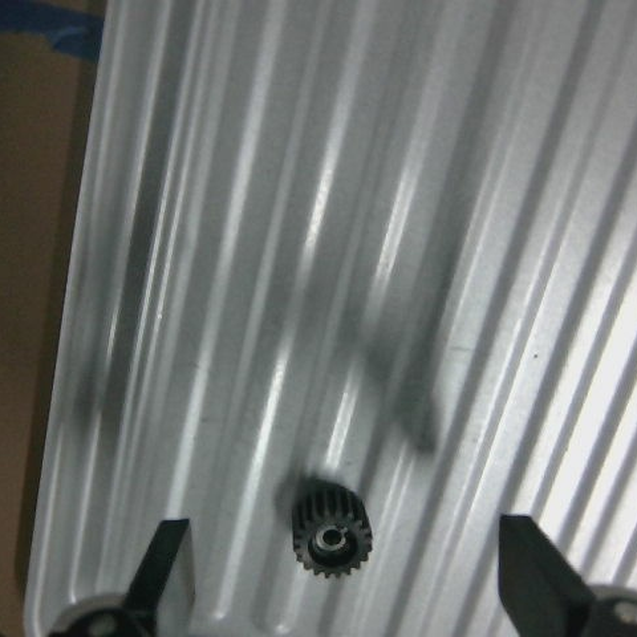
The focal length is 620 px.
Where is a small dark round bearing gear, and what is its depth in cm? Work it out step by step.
Location: (331, 530)
Opposite edges: (330, 484), (334, 574)
Span in the image = sqrt((334 - 330)^2 + (574 - 484)^2) = 90 px
Actual span ≈ 2.3 cm
Distance = focal length * actual span / span in the image = 620 * 2.3 / 90 = 15.8 cm
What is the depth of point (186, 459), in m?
0.171
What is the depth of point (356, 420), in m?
0.169
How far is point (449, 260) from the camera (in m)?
0.158
